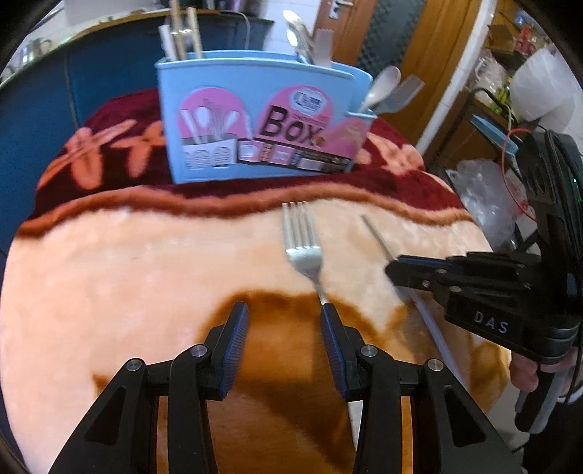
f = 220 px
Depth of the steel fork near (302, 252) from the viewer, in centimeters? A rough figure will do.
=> 15 cm
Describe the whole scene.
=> A surface covered with a fuzzy peach, brown and dark red blanket holds a metal fork, a slim silver utensil and a light blue box filled with utensils. Black gripper jaws reach in from the bottom, and another black gripper comes in from the right with a hand beside it. Dark blue cabinets, a wooden door and some plastic bags are in the background.
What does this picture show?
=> A fork and a slim silver utensil lie on a patterned blanket in front of a light blue box of utensils, with black grippers reaching in.
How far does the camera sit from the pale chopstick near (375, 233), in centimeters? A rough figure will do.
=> 18 cm
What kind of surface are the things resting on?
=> A fuzzy patterned blanket
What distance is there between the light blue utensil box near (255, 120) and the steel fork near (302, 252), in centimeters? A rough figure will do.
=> 10 cm
